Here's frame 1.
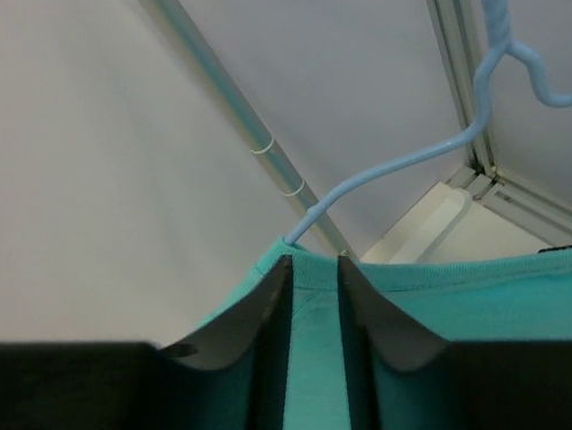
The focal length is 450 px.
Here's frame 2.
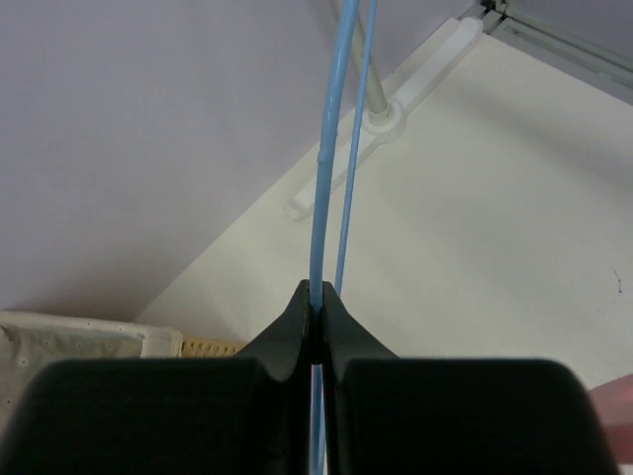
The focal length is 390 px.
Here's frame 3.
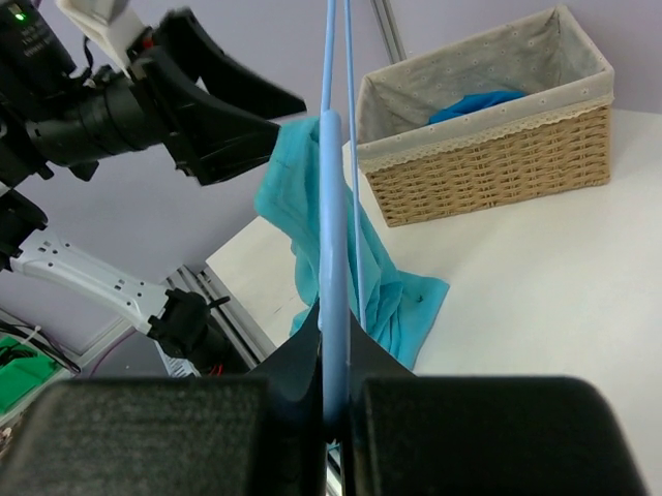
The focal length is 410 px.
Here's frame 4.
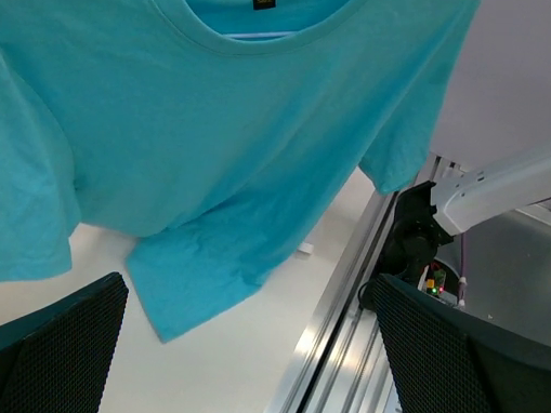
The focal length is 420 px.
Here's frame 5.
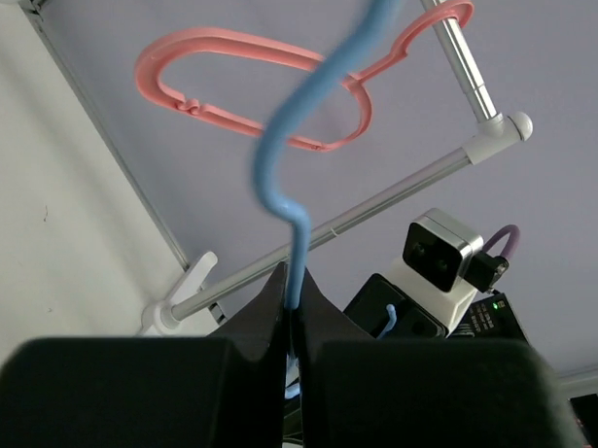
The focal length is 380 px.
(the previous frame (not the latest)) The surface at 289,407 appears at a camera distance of 50.9 cm.
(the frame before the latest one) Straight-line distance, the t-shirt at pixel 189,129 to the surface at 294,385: 34.8 cm.
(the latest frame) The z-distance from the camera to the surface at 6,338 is 39.4 cm.
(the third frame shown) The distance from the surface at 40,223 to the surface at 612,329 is 73.0 cm.
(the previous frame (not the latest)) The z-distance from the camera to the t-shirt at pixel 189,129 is 38.0 cm.
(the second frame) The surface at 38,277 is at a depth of 45.4 cm.
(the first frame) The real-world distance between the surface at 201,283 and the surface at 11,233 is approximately 19.0 cm.
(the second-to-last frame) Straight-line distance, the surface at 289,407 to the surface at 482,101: 61.7 cm.
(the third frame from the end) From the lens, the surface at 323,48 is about 89.8 cm away.
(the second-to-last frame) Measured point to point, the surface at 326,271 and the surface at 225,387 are 23.2 cm apart.
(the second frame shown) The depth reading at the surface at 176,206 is 50.8 cm.
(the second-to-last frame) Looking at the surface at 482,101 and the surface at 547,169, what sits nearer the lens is the surface at 547,169.
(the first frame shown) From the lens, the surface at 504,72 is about 48.7 cm away.
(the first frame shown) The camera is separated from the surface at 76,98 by 34.6 cm.
